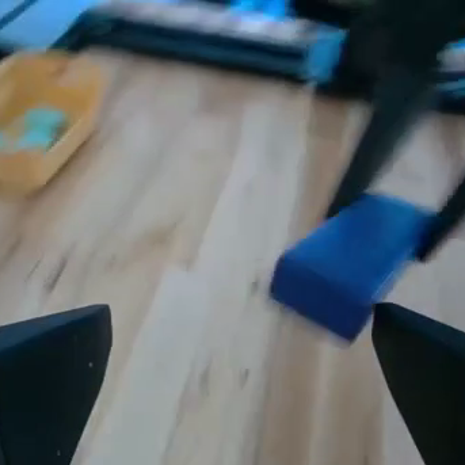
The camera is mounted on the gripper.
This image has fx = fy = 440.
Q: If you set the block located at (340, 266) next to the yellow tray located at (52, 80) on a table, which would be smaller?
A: block
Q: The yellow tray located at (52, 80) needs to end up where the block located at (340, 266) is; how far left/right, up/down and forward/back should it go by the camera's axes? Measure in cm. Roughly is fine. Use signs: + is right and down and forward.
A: [20, 18, -35]
